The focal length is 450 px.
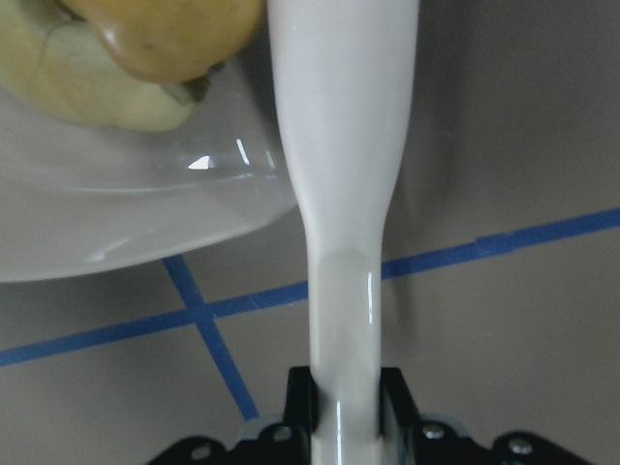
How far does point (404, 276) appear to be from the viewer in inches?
8.34

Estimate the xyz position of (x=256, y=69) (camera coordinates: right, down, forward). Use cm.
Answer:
(-2.0, -6.1, 16.7)

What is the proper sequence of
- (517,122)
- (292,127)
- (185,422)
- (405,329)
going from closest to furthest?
1. (292,127)
2. (517,122)
3. (405,329)
4. (185,422)

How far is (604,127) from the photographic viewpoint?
0.18 metres

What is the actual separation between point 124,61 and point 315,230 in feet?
0.24

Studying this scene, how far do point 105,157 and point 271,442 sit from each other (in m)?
0.13

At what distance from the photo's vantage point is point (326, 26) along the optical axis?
0.382 feet

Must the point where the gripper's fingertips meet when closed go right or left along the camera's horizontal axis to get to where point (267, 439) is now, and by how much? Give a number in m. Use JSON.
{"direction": "left", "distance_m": 0.023}

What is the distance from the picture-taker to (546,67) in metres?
0.17

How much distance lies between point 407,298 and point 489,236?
4.8 centimetres

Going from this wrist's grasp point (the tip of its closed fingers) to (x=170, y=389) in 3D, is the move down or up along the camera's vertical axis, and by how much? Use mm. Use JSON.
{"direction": "down", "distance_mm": 28}

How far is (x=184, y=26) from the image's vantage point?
0.388ft

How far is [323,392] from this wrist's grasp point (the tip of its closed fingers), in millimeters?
22

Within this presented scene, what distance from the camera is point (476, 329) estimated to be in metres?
0.23

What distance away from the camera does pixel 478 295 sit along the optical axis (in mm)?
217

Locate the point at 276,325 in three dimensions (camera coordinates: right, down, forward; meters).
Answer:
(-0.017, 0.046, 0.226)

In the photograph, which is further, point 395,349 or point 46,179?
point 395,349

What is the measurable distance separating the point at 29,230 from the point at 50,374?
0.09m

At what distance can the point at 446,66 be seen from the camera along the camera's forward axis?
0.17 m

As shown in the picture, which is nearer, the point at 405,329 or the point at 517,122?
the point at 517,122

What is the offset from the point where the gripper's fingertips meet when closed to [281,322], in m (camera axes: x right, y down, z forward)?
(-0.027, -0.014, 0.064)

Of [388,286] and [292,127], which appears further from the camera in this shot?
[388,286]

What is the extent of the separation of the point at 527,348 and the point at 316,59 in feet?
0.62

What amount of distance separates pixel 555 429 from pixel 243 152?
0.792ft

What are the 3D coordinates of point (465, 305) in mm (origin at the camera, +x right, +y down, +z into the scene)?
(75, 35, 220)

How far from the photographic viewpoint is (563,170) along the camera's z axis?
18.6cm

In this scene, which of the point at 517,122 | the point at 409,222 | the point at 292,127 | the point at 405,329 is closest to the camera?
the point at 292,127
